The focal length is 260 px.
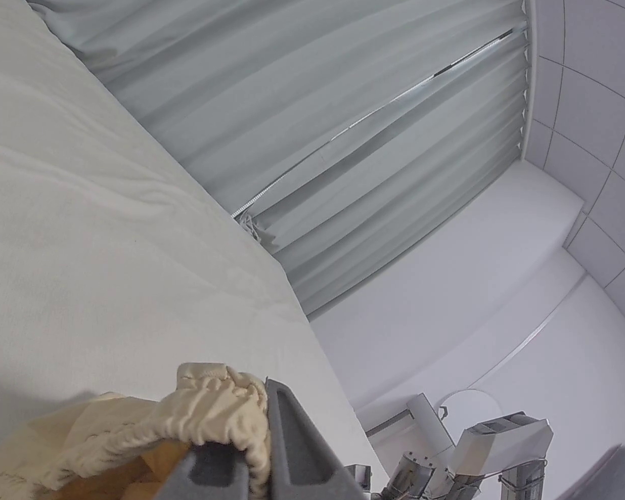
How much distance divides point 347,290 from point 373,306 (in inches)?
10.54

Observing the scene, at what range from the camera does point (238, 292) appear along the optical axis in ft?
2.306

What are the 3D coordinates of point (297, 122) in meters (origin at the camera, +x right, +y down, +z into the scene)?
(-0.052, -0.585, 1.141)

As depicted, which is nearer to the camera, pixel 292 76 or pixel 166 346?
pixel 166 346

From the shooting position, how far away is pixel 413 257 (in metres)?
2.335

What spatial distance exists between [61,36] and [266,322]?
1.180 m

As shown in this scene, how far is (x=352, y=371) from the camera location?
7.270 ft

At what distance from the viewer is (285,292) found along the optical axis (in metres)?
1.329

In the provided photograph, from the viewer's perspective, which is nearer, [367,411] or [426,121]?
[426,121]

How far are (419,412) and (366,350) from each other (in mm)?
716

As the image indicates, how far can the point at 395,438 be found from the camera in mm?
2146

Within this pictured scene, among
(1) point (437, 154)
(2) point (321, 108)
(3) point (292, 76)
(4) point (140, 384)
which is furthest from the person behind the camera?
(1) point (437, 154)

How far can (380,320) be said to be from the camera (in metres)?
2.275

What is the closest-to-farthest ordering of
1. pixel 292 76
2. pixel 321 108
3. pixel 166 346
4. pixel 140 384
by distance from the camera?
pixel 140 384 → pixel 166 346 → pixel 292 76 → pixel 321 108

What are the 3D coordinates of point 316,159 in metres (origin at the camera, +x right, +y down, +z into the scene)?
(0.029, -0.463, 1.322)

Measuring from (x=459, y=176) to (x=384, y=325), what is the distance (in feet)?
4.501

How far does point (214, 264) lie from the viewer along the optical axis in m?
0.672

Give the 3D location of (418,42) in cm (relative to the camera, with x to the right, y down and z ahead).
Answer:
(59.9, -104.3, 111.8)

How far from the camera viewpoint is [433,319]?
2.231m

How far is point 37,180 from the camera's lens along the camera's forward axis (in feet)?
0.711

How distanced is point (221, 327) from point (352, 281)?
1802mm

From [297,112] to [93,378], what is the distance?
1.201 metres
